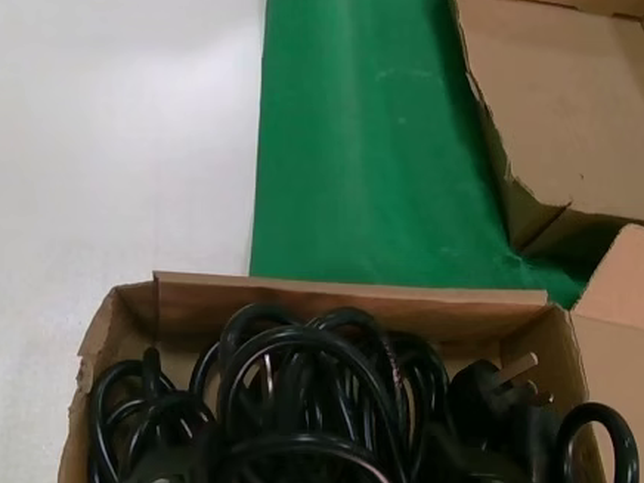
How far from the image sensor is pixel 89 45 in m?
0.363

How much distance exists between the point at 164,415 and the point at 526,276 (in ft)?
0.704

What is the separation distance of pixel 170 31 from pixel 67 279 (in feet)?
0.632

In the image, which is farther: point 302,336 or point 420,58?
point 420,58

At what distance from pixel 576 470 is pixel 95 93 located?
320mm

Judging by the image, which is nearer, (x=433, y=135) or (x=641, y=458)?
(x=641, y=458)

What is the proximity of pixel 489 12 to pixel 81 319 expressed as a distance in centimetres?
37.7

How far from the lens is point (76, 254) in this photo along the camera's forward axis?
0.958ft

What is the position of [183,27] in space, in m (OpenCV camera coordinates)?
(-0.095, -0.148, 0.390)

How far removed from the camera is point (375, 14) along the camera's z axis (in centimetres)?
43.0

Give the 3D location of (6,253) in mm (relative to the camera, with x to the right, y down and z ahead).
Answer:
(-161, 6, 284)

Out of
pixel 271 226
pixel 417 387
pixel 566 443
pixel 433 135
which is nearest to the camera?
pixel 566 443

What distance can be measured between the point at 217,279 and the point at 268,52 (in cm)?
21.0

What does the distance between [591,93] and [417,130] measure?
15.5 centimetres

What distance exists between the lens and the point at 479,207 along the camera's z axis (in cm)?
35.3

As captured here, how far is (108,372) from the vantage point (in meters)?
0.229

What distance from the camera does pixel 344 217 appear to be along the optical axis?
314 mm

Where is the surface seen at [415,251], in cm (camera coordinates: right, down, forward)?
(5.2, 0.6, 32.7)

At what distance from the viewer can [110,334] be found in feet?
0.779

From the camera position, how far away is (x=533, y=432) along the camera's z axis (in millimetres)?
235

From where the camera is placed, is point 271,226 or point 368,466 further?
point 271,226

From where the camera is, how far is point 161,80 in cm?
36.2

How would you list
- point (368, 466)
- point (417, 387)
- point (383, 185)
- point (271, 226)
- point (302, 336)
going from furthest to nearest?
point (383, 185)
point (271, 226)
point (417, 387)
point (302, 336)
point (368, 466)
